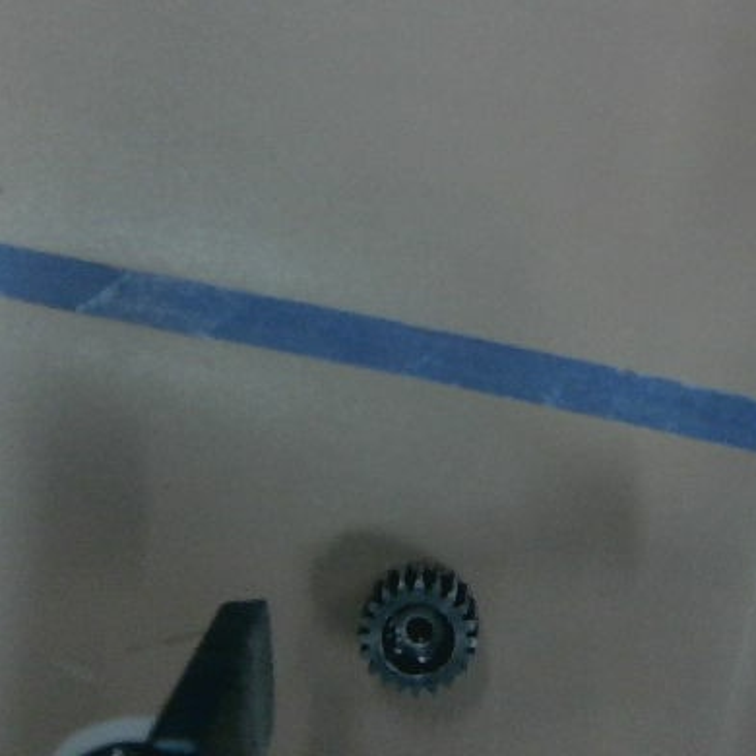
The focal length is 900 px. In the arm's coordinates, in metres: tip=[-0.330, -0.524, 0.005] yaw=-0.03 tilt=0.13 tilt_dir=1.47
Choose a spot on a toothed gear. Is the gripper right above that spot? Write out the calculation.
Toothed gear: pixel (417, 621)
Spot straight below the gripper: (533, 594)
Gap right in the picture ≈ -0.022 m
Gap up in the picture ≈ -0.004 m
Picture right, in the arm's axes = (cos(yaw), sin(yaw)) = (cos(-0.03), sin(-0.03)) = (1.000, -0.030)
Picture up, in the arm's axes = (-sin(yaw), cos(yaw)) = (0.030, 1.000)
Move = gap right × picture right + gap up × picture up = -0.022 × (1.000, -0.030) + (-0.004) × (0.030, 1.000) = (-0.022, -0.003) m
New position = tip + move = (-0.330, -0.524) + (-0.022, -0.003) = (-0.352, -0.527) m
Length of the move = √((-0.022)² + (-0.003)²) = 0.022 m
Lined up (within 0.02 m)? 0.022 ≥ 0.02, so no
